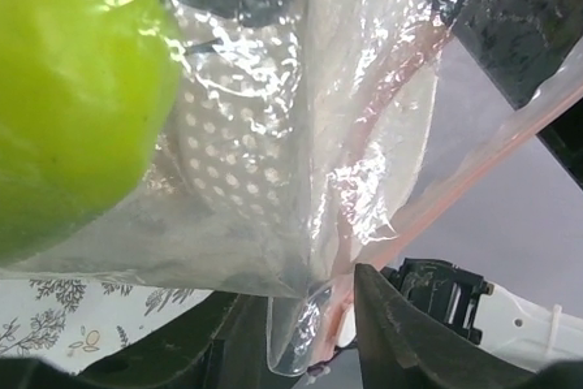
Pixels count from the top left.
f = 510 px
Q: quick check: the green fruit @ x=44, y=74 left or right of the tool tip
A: Left.
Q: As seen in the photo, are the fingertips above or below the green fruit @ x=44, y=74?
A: Below.
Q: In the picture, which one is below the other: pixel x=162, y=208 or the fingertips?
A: The fingertips.
